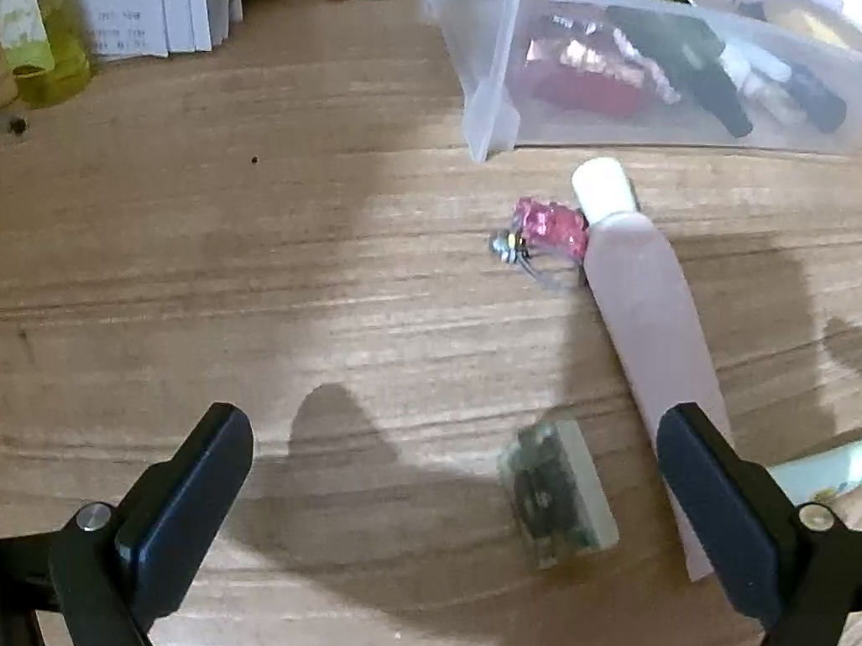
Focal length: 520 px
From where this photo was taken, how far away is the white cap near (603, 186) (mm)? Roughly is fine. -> 179
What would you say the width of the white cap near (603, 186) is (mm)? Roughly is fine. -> 20
